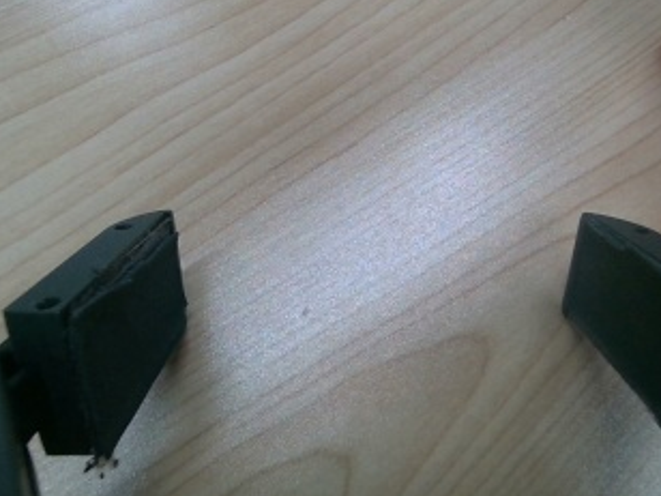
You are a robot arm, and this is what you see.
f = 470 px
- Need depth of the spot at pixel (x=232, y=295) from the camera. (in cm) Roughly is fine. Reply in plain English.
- In this image, the depth of the spot at pixel (x=232, y=295) is roughly 10 centimeters.
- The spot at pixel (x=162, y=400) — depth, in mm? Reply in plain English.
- Measured from the camera, the spot at pixel (x=162, y=400) is 94 millimeters away.
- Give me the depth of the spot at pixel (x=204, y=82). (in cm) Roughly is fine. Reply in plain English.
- The spot at pixel (x=204, y=82) lies at roughly 13 centimeters from the camera.
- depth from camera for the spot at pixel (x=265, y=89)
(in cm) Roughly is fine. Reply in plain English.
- From the viewpoint of this photo, the spot at pixel (x=265, y=89) is 13 centimeters away.
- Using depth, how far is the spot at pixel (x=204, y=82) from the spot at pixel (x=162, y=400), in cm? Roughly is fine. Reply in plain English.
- distance from the spot at pixel (x=204, y=82) to the spot at pixel (x=162, y=400) is roughly 8 centimeters
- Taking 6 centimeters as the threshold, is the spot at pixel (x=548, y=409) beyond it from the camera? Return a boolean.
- true
